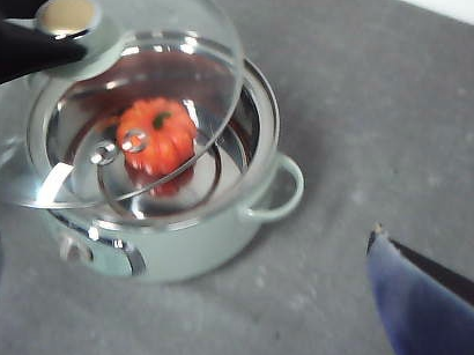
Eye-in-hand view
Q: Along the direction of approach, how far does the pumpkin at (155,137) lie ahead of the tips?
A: 0.360 m
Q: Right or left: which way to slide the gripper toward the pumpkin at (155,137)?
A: Left
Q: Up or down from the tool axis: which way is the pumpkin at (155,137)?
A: Down
